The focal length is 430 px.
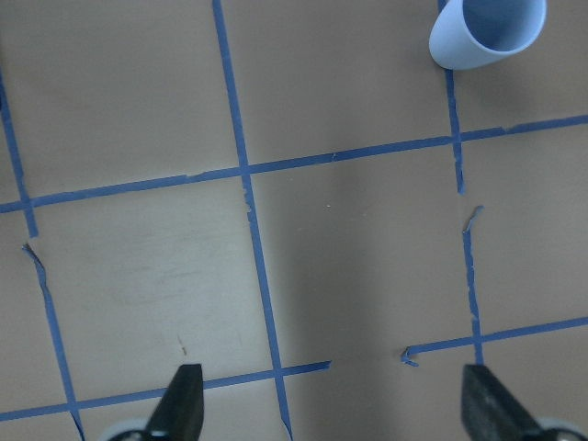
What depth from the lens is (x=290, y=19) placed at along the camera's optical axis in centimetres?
46.1

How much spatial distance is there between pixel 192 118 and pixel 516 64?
368 millimetres

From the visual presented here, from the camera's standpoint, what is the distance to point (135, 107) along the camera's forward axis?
462 millimetres

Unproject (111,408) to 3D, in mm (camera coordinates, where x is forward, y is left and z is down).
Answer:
(498, 217, 218)

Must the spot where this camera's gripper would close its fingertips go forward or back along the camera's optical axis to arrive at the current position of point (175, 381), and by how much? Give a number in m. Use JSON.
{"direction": "back", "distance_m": 0.029}

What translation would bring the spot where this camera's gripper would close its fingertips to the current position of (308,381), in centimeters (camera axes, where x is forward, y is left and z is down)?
(34.8, -0.2, 13.3)

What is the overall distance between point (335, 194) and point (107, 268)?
10.65 inches

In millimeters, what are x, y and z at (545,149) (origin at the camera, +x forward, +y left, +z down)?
(492, -288, -84)

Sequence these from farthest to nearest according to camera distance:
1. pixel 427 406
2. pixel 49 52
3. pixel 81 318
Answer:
pixel 427 406 > pixel 81 318 > pixel 49 52

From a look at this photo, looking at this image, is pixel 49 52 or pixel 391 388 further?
pixel 391 388

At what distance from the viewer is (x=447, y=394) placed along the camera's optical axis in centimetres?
51.9

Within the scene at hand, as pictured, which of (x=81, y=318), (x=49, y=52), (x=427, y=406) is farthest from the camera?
(x=427, y=406)

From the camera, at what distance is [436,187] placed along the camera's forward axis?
490mm

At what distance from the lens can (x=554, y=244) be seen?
50.5cm

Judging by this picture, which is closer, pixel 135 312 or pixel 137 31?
pixel 137 31

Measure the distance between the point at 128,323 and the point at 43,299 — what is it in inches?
3.83

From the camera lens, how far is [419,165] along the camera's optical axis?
1.595ft

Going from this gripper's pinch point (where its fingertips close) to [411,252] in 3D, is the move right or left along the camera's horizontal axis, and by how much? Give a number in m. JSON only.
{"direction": "right", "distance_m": 0.121}

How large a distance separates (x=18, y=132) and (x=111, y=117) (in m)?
0.101

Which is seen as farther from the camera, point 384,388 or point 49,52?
point 384,388

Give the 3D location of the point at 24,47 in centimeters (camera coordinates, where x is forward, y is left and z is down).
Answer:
(44.8, 28.8, -18.5)

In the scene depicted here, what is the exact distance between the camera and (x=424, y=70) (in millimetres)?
475

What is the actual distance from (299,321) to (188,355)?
0.440 ft

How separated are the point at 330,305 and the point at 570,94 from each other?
0.367 metres

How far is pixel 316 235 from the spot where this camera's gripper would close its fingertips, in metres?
0.331

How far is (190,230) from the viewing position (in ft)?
1.575

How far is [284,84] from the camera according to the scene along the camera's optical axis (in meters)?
0.468
